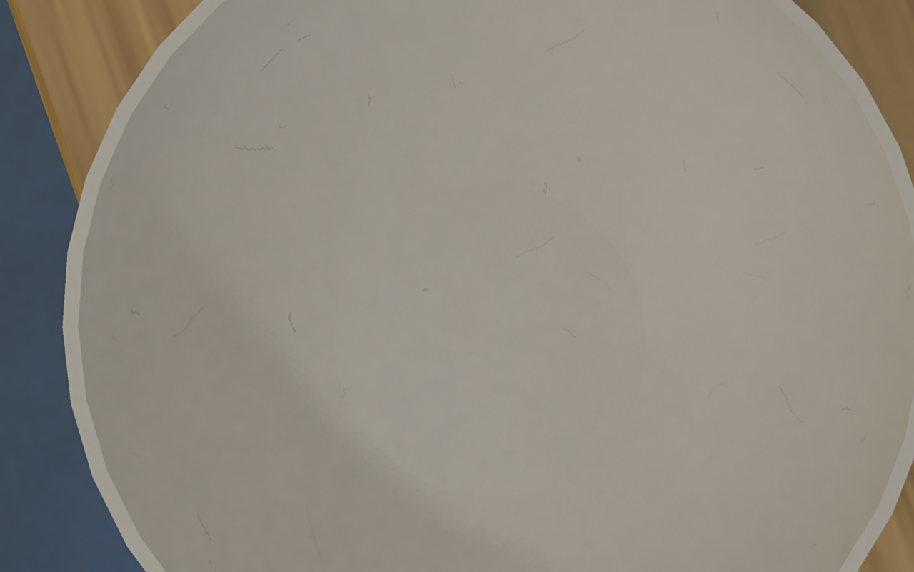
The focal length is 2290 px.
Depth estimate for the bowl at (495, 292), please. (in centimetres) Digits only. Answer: 49.9
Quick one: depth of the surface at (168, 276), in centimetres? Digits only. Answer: 47.5
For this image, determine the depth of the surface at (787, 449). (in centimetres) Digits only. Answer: 47.7
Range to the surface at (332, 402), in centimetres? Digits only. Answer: 49.4
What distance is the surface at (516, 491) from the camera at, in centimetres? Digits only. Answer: 49.4
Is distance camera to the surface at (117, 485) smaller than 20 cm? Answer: No.
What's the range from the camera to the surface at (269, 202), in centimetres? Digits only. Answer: 49.1
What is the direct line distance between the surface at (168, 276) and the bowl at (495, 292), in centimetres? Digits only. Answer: 7.2
